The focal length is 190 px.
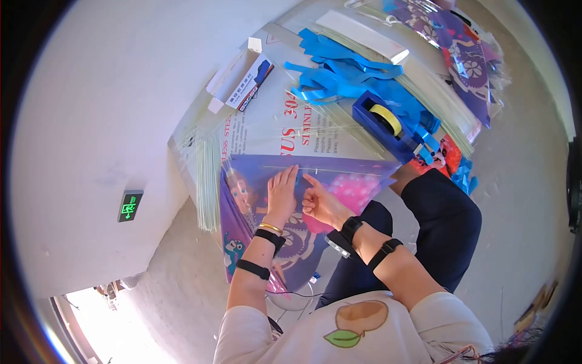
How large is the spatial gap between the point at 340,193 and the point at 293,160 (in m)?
0.176

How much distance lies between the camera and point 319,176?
0.533 metres

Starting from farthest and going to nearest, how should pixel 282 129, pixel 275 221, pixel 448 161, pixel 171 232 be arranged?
pixel 171 232 → pixel 448 161 → pixel 282 129 → pixel 275 221

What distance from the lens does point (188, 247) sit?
142.0cm

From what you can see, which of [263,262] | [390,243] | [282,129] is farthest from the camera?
[282,129]

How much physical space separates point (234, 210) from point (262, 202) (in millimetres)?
120

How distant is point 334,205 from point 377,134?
214mm

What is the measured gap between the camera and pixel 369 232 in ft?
1.230

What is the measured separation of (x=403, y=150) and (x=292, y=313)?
1255 millimetres

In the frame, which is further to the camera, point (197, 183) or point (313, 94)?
point (197, 183)

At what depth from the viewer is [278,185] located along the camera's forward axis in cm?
51.9

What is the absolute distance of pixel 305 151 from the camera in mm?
557

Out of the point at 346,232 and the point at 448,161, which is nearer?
the point at 346,232

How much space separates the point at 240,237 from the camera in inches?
24.55

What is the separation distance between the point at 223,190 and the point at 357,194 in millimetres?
456

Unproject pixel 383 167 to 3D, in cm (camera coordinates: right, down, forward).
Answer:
(24.1, -4.5, 48.0)

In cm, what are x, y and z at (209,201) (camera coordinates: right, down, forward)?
(-34.5, 6.9, 67.6)

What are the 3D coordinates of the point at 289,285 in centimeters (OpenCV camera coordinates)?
(-2.6, 34.8, 57.8)

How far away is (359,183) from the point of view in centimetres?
50.0

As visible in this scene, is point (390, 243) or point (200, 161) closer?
point (390, 243)

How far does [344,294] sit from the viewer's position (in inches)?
16.28

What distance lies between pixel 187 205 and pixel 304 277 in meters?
1.224

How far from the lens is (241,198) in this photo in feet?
2.021
